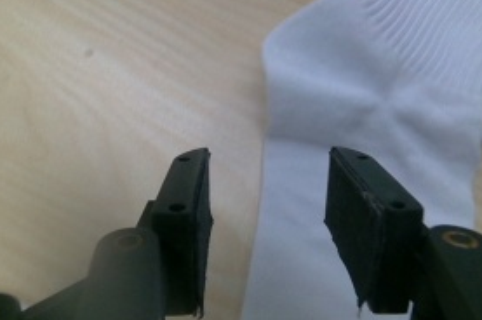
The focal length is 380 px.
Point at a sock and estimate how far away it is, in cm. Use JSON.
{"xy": [388, 60], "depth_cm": 15.9}
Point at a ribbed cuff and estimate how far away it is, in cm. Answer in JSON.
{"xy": [455, 0], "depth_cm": 16.4}
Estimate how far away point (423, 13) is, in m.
0.163
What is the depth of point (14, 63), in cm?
16.0
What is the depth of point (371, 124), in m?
0.154
